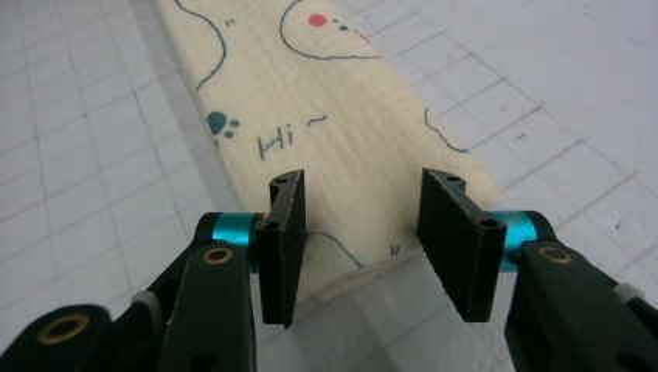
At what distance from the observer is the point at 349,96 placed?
0.114 m

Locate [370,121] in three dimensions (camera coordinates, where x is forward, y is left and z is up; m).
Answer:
(0.107, -0.013, 0.020)

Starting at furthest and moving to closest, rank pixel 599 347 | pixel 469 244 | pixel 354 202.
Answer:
pixel 354 202 → pixel 469 244 → pixel 599 347

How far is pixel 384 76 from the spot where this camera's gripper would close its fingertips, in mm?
45

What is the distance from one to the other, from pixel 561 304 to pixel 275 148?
0.285 feet

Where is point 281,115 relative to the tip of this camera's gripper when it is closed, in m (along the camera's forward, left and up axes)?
(0.007, 0.025, 0.031)

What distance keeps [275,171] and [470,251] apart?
64 millimetres

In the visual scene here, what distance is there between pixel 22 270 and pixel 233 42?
0.123 metres

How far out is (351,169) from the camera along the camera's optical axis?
0.337 ft

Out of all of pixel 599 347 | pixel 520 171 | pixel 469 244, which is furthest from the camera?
pixel 520 171

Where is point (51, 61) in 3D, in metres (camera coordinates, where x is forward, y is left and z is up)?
(0.187, 0.155, 0.070)

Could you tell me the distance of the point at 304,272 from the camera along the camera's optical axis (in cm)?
10.3

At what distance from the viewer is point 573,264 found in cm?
6.1

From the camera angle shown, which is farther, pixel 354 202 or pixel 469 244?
pixel 354 202

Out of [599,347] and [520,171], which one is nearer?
[599,347]

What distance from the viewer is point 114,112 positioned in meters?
0.160

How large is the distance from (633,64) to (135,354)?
0.194 meters

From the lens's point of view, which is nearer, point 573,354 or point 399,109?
point 573,354

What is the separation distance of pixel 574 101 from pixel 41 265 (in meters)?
0.213

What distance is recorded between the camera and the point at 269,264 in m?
0.068

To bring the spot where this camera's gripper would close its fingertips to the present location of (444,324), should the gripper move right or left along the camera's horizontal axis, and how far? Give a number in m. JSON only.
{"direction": "right", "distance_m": 0.025}

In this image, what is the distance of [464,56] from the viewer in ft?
0.496

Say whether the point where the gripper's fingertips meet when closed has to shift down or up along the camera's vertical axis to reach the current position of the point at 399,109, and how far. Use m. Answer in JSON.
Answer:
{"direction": "up", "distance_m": 0.030}

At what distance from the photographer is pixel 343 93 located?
0.116 metres

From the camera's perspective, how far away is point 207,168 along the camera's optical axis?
137 millimetres

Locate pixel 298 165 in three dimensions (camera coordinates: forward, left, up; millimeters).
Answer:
(108, 9, 7)

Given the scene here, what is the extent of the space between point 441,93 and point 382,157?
5.9cm
